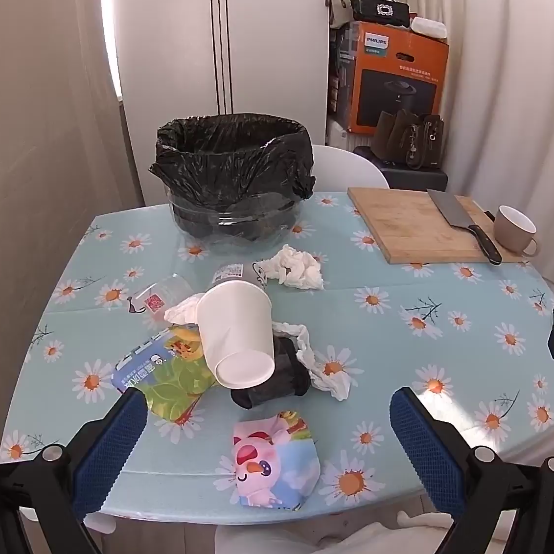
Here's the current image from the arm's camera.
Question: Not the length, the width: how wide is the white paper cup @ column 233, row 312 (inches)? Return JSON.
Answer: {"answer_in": 2.7}

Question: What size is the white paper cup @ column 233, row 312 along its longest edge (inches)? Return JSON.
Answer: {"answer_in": 4.2}

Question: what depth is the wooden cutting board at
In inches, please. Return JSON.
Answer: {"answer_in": 20.3}

